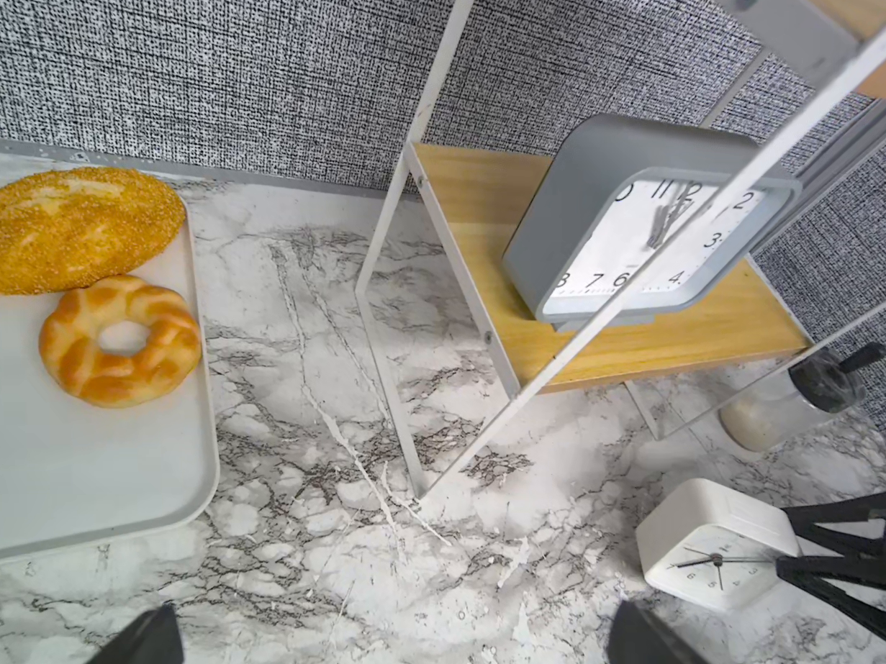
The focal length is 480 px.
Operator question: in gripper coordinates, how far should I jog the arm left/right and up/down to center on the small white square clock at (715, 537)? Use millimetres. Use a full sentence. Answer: The gripper should go 232 mm to the right and 173 mm down.
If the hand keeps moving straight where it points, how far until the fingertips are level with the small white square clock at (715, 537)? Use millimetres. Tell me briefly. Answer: Roughly 189 mm ahead of the tips.
